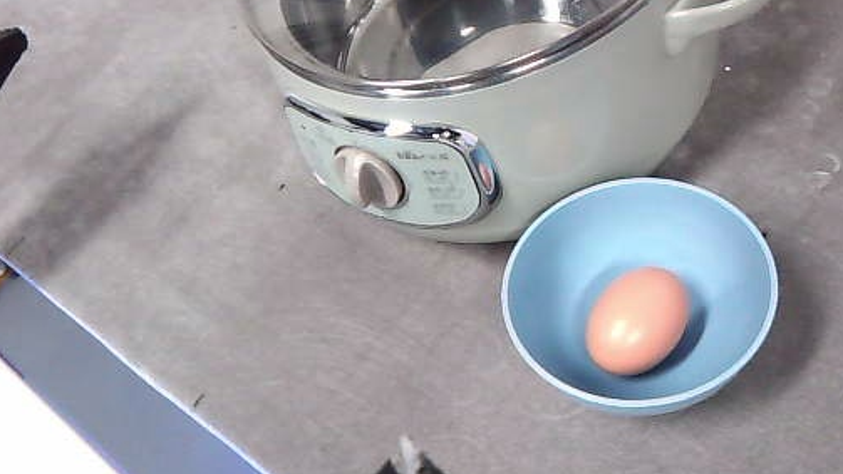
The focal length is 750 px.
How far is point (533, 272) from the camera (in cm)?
38.4
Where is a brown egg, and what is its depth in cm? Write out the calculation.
Position in the image: (636, 322)
Opposite edges: (609, 370), (666, 270)
Size in pixels = sqrt((666 - 609)**2 + (370 - 270)**2) = 115 px
Physical size ~ 5.6 cm
Depth = focal length * physical size / size in pixels = 750 * 5.6 / 115 = 36.5 cm
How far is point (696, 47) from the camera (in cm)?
36.1
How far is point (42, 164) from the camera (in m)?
0.59
